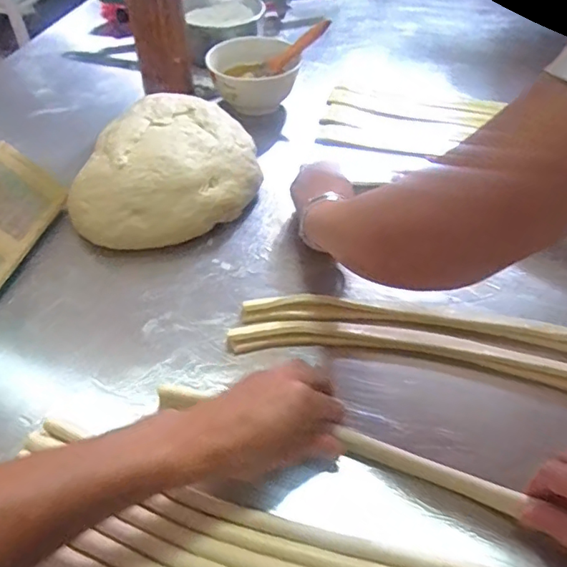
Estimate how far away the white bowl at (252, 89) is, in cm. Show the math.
Edge pixels: (205, 65), (300, 65)
Actual size ~ 15.4 cm
Size in pixels = 300 - 205 = 95 px
Focal length ~ 530 px
Depth = focal length * actual size / size in pixels = 530 * 15.4 / 95 = 85.9 cm
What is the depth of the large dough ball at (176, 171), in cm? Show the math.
Edge pixels: (73, 181), (262, 181)
Actual size ~ 24.4 cm
Size in pixels = 262 - 73 = 189 px
Depth = focal length * actual size / size in pixels = 530 * 24.4 / 189 = 68.4 cm
